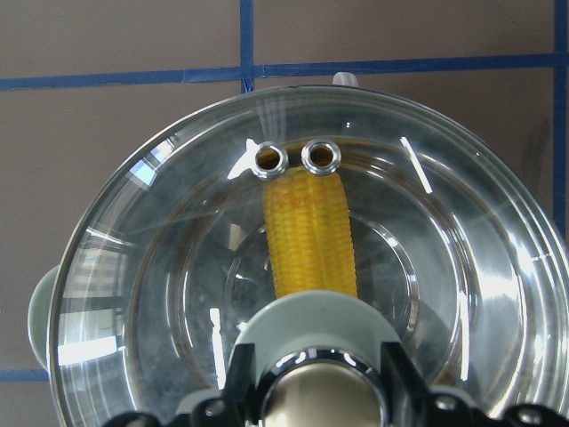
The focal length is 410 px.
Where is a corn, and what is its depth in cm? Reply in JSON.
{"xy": [312, 233], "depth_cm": 22.9}
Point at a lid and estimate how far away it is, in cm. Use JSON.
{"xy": [461, 267], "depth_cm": 25.7}
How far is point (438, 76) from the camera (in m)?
0.316
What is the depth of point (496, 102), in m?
0.315
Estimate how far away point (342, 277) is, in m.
0.235
